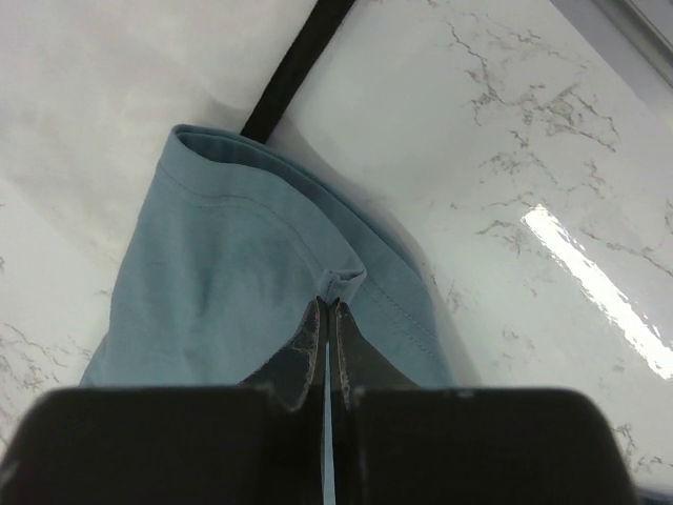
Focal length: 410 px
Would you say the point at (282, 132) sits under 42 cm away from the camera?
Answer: yes
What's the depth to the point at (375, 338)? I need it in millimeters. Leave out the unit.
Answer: 204
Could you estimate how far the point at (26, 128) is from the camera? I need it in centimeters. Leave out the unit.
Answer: 23.4
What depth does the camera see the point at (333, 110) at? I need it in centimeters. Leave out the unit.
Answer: 19.8
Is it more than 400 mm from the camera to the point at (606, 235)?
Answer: no
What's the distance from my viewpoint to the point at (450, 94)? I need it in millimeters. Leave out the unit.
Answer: 179
